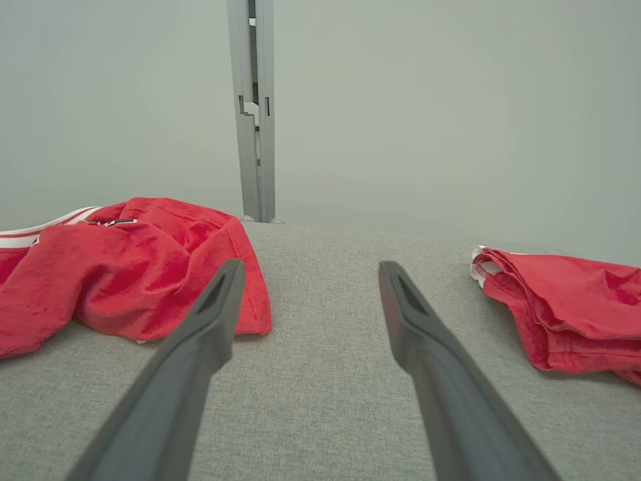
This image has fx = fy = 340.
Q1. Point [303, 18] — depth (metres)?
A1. About 0.603 m.

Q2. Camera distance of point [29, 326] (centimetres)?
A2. About 22.9 cm.

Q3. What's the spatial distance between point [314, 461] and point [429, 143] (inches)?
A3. About 25.1 in.

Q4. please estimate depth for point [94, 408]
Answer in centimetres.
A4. About 20.7 cm.

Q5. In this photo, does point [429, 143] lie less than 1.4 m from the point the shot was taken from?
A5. Yes.

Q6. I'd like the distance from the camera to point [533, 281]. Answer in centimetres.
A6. About 28.2 cm.

